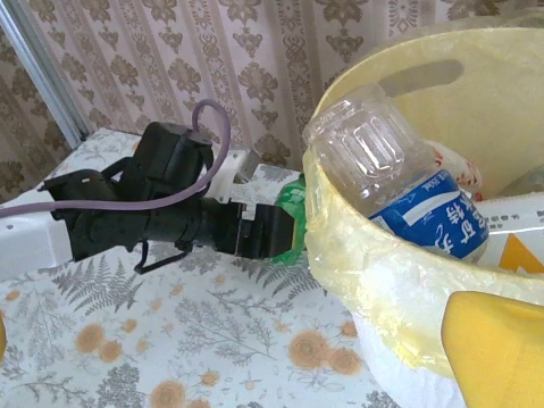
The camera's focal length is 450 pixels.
Suppose the blue label at (x=435, y=216) were carried across to the other side of the gripper. Would the gripper then be to the right of it, as the camera sees it?
1) yes
2) no
1) yes
From the camera's view, to sweep the blue label at (x=435, y=216) away from the gripper, do you sweep to the left?
1) no
2) yes
1) no
